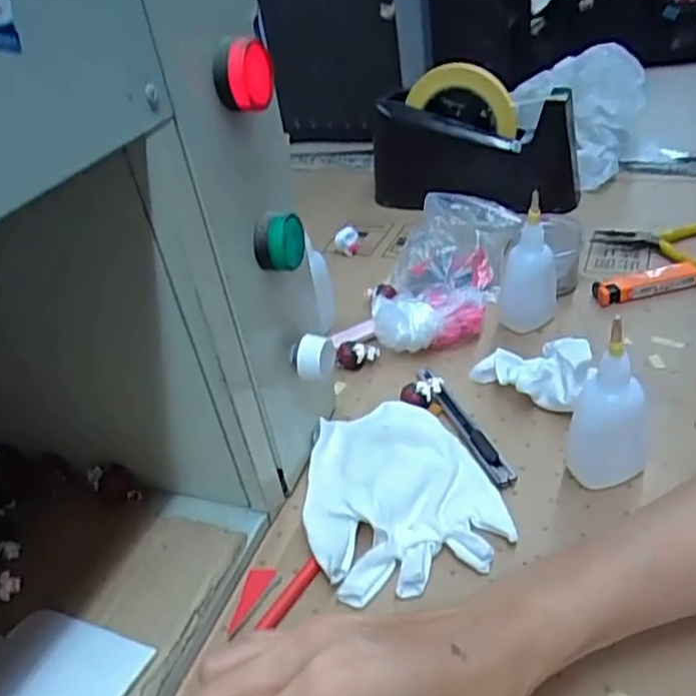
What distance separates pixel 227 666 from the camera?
0.813 ft

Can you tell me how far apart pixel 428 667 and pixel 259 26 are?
0.290 meters

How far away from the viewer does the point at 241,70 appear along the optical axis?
0.947 ft

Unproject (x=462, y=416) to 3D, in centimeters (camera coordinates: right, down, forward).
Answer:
(7.2, 4.3, 41.7)

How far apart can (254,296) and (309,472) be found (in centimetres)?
11.4

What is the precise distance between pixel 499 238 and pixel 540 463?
263 millimetres

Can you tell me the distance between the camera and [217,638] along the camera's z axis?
320 millimetres

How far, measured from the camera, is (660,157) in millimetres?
715

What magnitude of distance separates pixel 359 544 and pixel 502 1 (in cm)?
63.5

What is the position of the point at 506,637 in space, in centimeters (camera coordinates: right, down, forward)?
(5.8, 10.7, 23.6)

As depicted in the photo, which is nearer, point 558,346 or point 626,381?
point 626,381

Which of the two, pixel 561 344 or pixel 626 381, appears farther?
pixel 561 344

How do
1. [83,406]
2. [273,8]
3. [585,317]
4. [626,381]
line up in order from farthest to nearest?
[273,8] > [585,317] > [83,406] > [626,381]

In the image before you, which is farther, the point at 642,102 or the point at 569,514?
the point at 642,102

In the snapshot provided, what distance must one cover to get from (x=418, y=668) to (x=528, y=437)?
205mm

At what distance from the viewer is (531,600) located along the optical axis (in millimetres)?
251

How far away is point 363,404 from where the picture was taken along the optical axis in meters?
0.452

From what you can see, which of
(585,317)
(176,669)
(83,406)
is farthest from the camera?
(585,317)

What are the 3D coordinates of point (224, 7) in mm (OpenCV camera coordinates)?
(-51, -143, 300)

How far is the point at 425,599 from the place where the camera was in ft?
1.053

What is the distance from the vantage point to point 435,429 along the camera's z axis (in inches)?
15.89

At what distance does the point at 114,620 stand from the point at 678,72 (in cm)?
101.5

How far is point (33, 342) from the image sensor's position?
37.4cm
